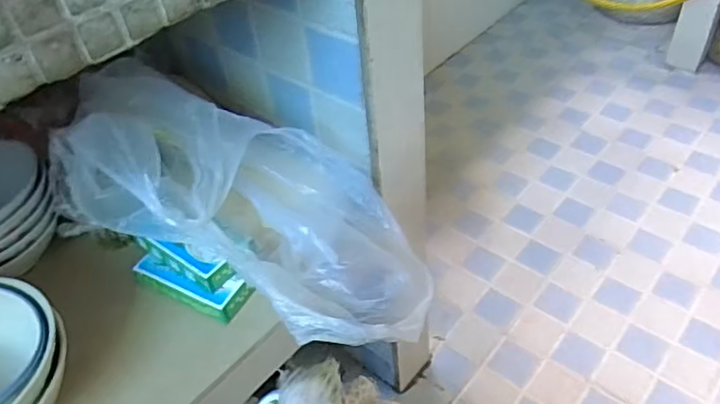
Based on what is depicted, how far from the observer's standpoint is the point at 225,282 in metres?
0.582

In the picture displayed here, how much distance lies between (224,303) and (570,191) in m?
0.864

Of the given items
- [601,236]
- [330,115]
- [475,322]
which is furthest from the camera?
[601,236]

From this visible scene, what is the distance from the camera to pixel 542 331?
3.202 feet

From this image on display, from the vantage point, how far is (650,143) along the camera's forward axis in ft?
4.219

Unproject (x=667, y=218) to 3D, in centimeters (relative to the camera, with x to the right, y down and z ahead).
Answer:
(59.0, 3.3, 112.0)

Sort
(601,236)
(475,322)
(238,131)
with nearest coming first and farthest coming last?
(238,131), (475,322), (601,236)

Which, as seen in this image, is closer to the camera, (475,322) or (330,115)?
(330,115)

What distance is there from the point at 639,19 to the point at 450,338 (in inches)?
46.76

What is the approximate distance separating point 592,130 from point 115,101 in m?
1.073

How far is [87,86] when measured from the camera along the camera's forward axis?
65.1cm

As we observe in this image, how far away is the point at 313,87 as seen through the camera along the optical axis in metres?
0.602

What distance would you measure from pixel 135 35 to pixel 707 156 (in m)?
1.237

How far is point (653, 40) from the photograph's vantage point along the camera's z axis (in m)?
1.621

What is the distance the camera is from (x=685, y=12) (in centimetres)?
142.0

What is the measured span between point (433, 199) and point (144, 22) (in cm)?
87.5

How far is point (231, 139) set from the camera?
1.769 feet

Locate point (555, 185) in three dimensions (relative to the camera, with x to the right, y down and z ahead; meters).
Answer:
(0.407, -0.035, 1.216)

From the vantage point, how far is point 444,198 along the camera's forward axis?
1.185 metres

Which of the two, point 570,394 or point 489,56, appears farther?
point 489,56

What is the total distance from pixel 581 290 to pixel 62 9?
0.937m

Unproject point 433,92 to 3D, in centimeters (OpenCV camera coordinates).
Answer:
(18.0, -27.1, 144.0)

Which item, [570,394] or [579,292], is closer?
[570,394]
